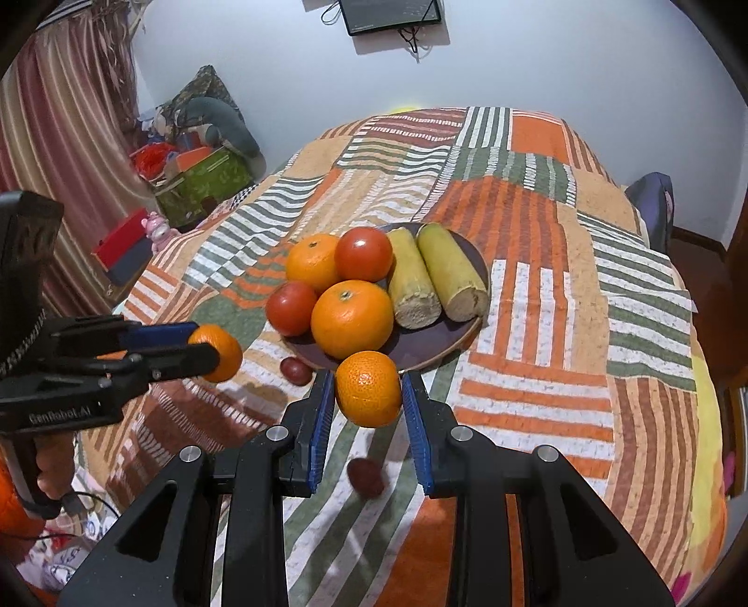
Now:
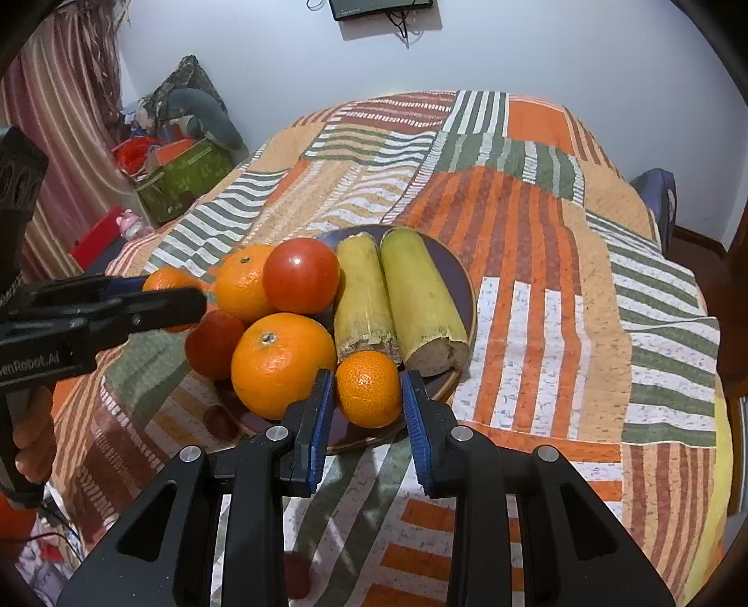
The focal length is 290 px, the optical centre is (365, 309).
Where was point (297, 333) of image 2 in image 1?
[366, 292]
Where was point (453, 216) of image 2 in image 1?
[468, 216]
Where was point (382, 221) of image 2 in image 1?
[412, 220]
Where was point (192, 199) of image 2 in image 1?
[214, 203]
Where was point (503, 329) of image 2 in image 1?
[510, 293]
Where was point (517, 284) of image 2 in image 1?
[519, 264]
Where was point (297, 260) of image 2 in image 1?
[362, 242]
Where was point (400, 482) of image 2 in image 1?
[446, 396]
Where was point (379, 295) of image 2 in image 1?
[421, 268]
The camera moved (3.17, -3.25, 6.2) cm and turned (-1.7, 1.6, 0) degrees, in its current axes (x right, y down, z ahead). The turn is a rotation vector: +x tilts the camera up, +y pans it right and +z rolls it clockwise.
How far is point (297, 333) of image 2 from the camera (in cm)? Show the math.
Same point in image 1: (366, 292)
Lens distortion: small
Corrected for the turn = (366, 292) rotated by (1.7, -1.6, 0) degrees = (358, 283)
Parallax in x = 358 - 297 = 61 px
Pixels from centre = 358 - 365 = -7 px
Depth = (focal length × move right - pixels from centre × move ahead) / parallax = (290 × 3.17 - (-7) × 6.2) / 61 = (919.3 - (-43.4)) / 61 = 962.7 / 61 = 15.8 cm
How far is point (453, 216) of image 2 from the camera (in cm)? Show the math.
Same point in image 1: (468, 216)
Lens distortion: too large to triangulate
Depth by eye ≈ 26.4 cm
